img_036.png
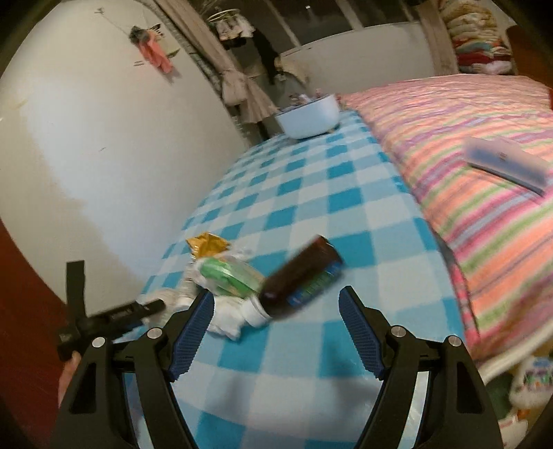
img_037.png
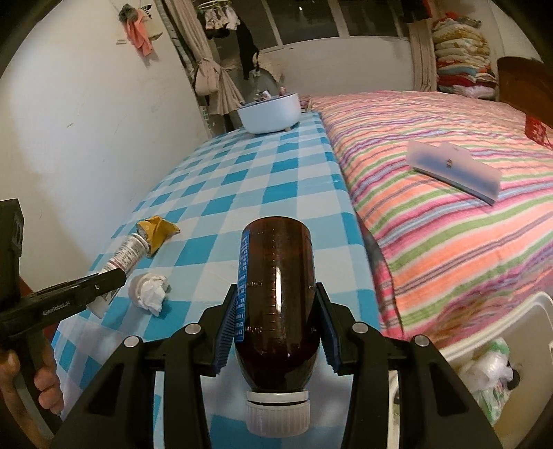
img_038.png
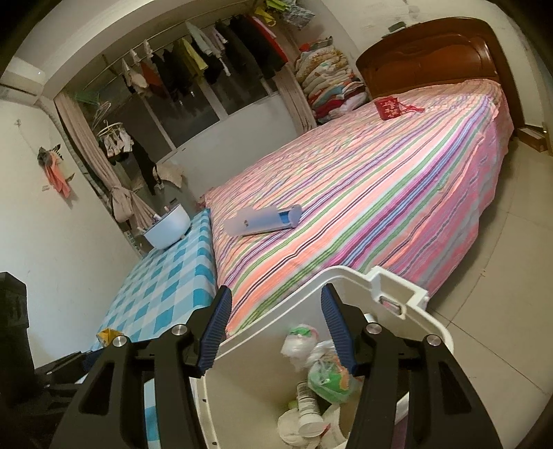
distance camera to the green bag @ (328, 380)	0.165m
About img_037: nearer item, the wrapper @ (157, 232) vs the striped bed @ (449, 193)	the striped bed
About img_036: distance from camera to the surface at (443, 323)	0.123m
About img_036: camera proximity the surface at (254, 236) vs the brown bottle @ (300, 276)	the brown bottle @ (300, 276)
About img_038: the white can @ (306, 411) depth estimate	0.193m
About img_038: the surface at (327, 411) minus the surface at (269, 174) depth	-0.650m
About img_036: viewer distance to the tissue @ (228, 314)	0.204m
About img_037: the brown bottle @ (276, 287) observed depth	0.095m
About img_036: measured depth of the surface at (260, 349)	0.194m
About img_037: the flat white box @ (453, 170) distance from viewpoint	0.195m
